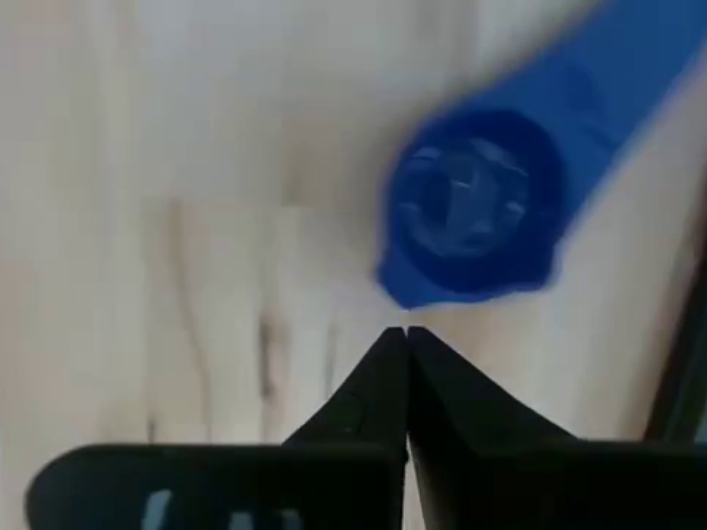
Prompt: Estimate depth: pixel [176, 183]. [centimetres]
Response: 13.5 cm

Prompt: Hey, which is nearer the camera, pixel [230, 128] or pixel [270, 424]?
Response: pixel [230, 128]

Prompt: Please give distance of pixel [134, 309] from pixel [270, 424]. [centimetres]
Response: 5.8 cm

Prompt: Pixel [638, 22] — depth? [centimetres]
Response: 14.1 cm

